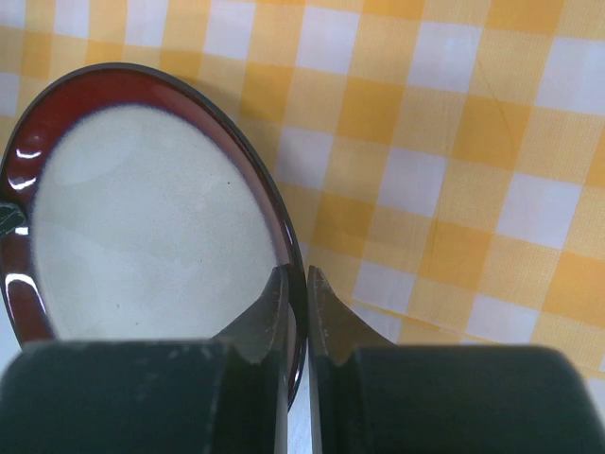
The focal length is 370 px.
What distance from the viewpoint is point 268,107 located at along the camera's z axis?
0.176 metres

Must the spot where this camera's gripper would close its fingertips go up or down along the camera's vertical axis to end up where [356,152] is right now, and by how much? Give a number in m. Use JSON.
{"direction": "up", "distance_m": 0.050}

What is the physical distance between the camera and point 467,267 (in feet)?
0.514

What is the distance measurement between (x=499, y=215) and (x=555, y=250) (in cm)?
2.5

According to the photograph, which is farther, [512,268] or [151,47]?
[151,47]

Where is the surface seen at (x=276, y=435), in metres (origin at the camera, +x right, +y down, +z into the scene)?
(-0.005, 0.039, 0.069)

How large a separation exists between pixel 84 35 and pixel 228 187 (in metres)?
0.130

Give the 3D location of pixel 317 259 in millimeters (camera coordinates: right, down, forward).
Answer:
(7, 16, 176)

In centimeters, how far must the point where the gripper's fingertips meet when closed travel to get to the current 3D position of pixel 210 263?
5.0

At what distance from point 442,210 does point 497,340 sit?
0.196ft

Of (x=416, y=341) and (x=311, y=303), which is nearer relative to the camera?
(x=311, y=303)

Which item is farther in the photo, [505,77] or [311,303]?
[505,77]

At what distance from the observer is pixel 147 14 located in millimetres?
192

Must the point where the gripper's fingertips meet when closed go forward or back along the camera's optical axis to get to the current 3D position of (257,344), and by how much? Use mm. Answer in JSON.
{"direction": "back", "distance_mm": 75}

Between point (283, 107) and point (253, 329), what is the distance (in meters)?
0.120

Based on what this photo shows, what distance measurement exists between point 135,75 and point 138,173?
46 millimetres

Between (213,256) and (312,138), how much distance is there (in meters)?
0.072

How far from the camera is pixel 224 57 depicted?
0.181 m

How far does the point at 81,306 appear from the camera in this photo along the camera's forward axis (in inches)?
8.38

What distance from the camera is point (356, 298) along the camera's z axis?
0.172m

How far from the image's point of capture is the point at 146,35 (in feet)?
0.630

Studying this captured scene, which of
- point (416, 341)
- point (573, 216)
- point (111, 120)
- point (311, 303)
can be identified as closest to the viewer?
point (311, 303)

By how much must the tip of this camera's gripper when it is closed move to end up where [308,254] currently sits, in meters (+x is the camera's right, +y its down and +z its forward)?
(0.004, -0.004, 0.027)

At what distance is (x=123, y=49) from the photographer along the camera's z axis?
0.650 ft

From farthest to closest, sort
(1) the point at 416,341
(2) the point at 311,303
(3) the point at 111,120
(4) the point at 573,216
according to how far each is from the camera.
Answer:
(3) the point at 111,120
(1) the point at 416,341
(4) the point at 573,216
(2) the point at 311,303

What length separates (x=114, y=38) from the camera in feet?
0.653

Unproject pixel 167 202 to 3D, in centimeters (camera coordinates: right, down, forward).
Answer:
(-6.6, -1.2, 18.1)
